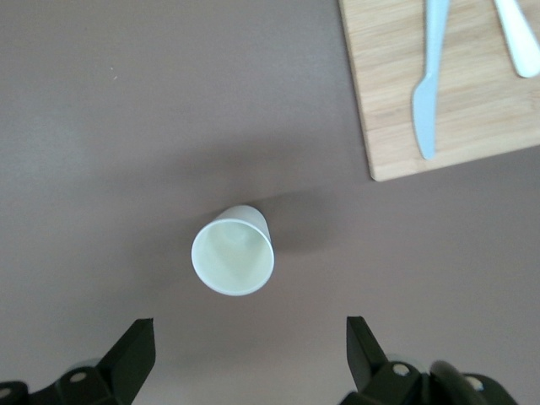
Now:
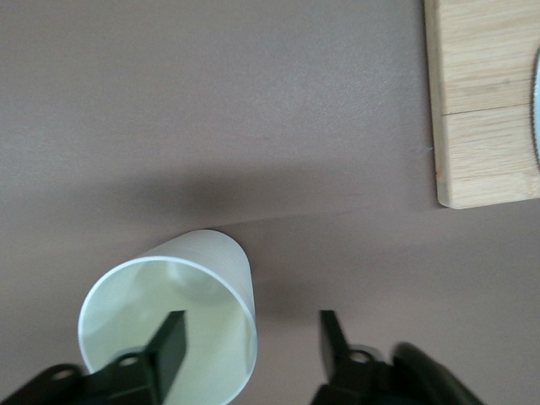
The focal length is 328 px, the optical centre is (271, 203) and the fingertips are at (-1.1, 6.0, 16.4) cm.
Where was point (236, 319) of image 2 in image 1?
[263, 249]
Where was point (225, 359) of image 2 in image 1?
[259, 267]
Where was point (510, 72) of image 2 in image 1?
[399, 104]
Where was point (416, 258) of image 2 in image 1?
[362, 211]
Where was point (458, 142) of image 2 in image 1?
[376, 144]
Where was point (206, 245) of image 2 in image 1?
[244, 212]
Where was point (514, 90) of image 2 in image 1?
[403, 114]
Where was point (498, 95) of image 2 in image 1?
[394, 117]
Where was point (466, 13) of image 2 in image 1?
[371, 74]
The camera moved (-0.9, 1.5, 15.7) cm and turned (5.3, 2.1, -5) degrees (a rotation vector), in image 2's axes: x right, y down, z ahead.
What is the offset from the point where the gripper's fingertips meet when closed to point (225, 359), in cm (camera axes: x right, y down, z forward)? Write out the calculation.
Same point in image 1: (259, 267)
Lens distortion: small
Without the rotation = (259, 267) rotated by (-5.3, -2.1, 5) degrees = (240, 297)
Parallax in y = 297 - 359 = -62 px
Pixels from centre = 297 - 203 = 94 px
Depth = (focal length * move down - pixels from centre * move ahead) / parallax = (328 * 1.5 - 94 * 15.7) / (-62) = (492 - 1475.8) / (-62) = -983.8 / (-62) = 15.9 cm
Right of the camera = (x - centre x) * depth / focal length = (225 - 271) * 15.9 / 328 = -2.2 cm
Down from the camera = (y - centre y) * depth / focal length = (359 - 203) * 15.9 / 328 = 7.6 cm
Offset = (right, down, depth) - fingertips = (-2.2, 7.6, 15.9) - (-1.1, 6.0, 16.4) = (-1.1, 1.6, -0.5) cm
Between the fingers? maybe
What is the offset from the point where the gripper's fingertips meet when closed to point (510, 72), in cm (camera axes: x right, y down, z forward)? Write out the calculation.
Same point in image 1: (399, 104)
Lens distortion: small
Without the rotation = (399, 104) rotated by (-5.3, -2.1, 5) degrees = (389, 148)
Parallax in x = 389 - 510 = -121 px
Pixels from centre = 389 - 271 = 118 px
Depth = (focal length * move right - pixels from centre * move ahead) / parallax = (328 * (-0.9) - 118 * 15.7) / (-121) = (-295.2 - 1852.6) / (-121) = -2147.8 / (-121) = 17.8 cm
Right of the camera ≈ 13.2 cm
Down from the camera ≈ -7.2 cm
Offset = (right, down, depth) - fingertips = (13.2, -7.2, 17.8) - (-1.1, 6.0, 16.4) = (14.3, -13.2, 1.4) cm
Between the fingers? no
